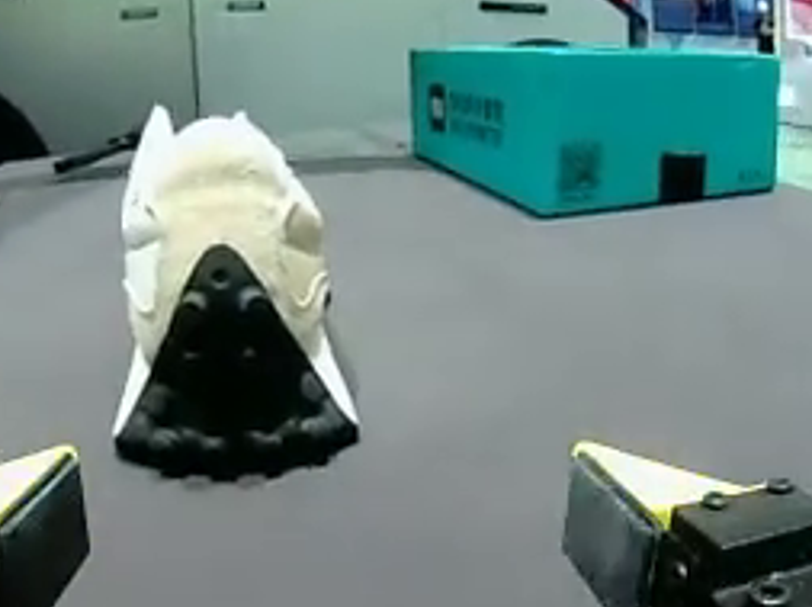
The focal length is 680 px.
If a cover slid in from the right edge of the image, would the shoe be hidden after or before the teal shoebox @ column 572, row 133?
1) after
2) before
1) after
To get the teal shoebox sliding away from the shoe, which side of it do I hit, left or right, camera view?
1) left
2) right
1) left
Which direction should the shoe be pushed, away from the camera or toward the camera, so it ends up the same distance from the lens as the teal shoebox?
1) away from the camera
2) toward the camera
1) away from the camera
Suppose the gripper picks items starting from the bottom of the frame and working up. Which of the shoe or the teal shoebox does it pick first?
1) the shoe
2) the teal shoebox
1) the shoe
